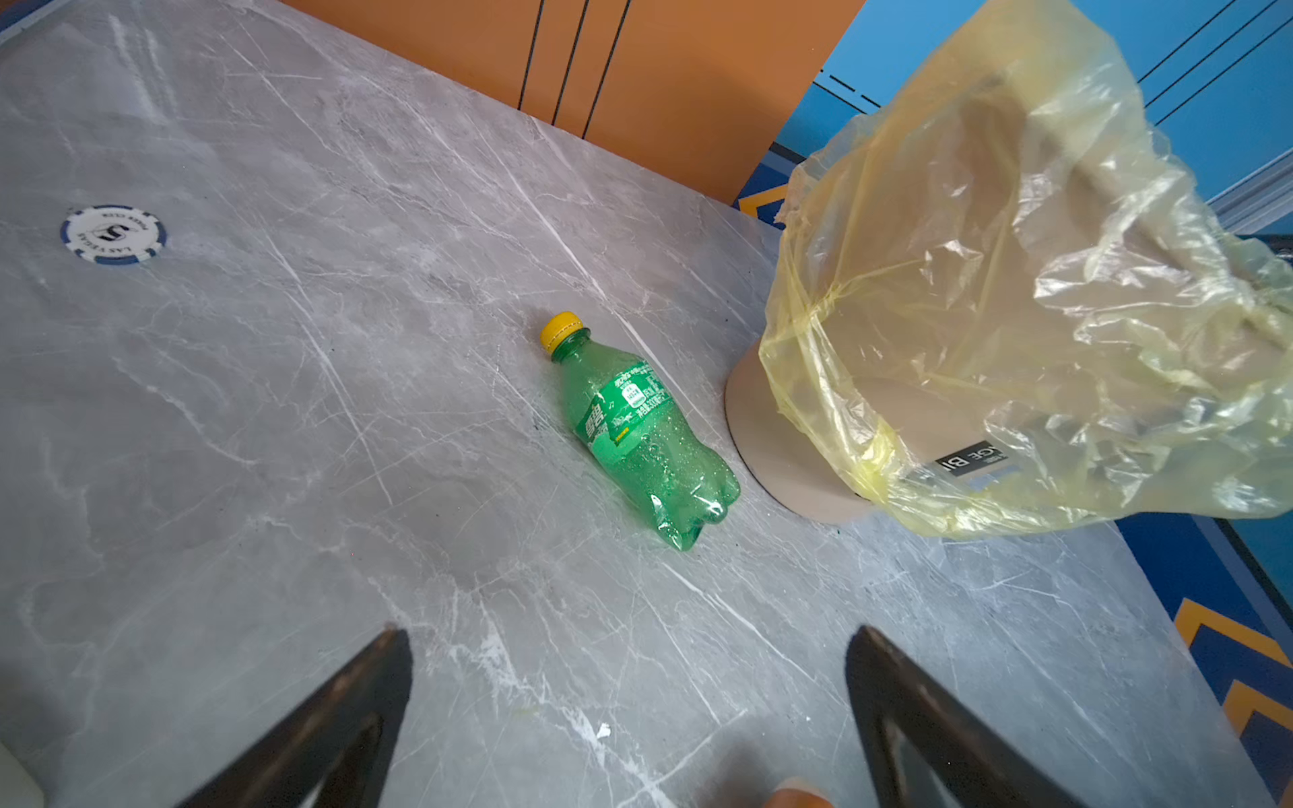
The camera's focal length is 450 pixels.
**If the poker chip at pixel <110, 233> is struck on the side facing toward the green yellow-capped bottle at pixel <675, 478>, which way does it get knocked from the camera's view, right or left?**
left

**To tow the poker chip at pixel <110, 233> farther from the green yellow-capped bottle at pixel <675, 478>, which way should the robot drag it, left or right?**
left

